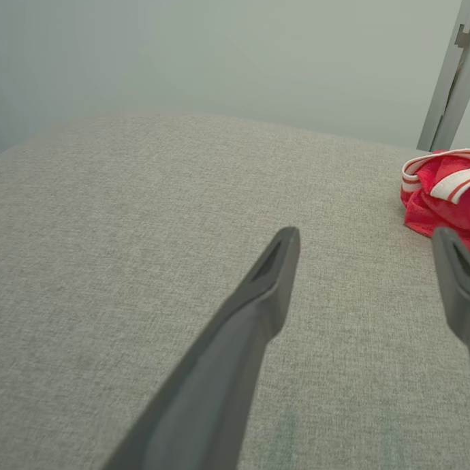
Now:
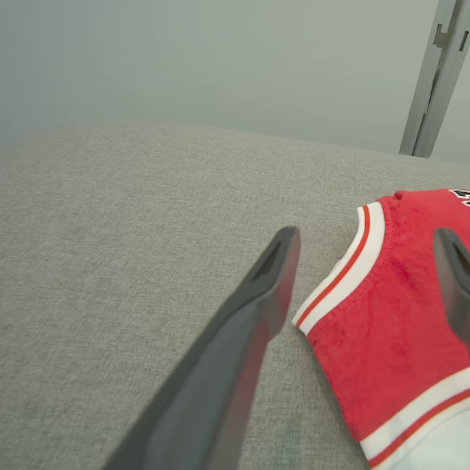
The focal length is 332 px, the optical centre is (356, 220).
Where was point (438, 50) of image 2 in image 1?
[459, 49]
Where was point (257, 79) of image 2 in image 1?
[280, 74]
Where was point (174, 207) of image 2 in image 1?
[209, 189]
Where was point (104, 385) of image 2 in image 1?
[151, 344]
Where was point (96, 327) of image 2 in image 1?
[142, 293]
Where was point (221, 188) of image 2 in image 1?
[252, 173]
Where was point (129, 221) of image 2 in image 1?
[169, 200]
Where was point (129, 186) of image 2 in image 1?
[166, 169]
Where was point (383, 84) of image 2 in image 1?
[403, 82]
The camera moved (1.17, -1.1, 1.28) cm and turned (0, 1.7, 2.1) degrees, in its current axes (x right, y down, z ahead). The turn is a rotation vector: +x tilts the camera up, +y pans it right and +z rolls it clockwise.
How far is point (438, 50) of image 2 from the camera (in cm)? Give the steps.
Same point in image 1: (459, 49)
Lens distortion: small
With the camera's turn undone = (459, 49) rotated by (0, -1.7, -2.1) degrees = (442, 47)
Shift in x = 442 - 438 = 4 px, too small to triangulate
Depth by eye ≈ 62.9 cm
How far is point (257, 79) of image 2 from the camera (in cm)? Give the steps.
Same point in image 1: (280, 74)
Lens distortion: small
With the camera's turn undone = (280, 74) rotated by (0, -1.7, -2.1) degrees = (264, 76)
Shift in x = 264 - 257 = 7 px, too small to triangulate
Depth by eye ≈ 63.2 cm
